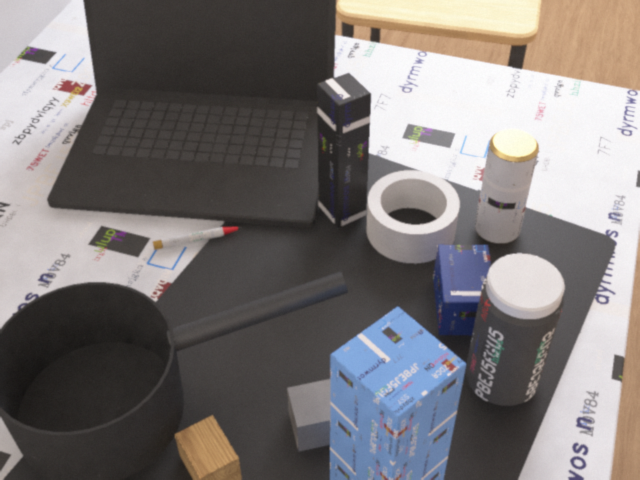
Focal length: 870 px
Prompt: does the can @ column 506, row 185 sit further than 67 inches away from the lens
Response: No

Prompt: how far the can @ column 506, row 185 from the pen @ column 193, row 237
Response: Around 14.1 inches

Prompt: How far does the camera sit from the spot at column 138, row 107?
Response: Around 46.0 inches

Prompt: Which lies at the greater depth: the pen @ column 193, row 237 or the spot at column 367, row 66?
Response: The spot at column 367, row 66

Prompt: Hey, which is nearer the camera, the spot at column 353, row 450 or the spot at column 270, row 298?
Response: The spot at column 353, row 450

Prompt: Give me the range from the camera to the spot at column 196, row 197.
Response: Around 41.4 inches

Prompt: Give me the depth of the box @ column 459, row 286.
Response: Around 35.2 inches

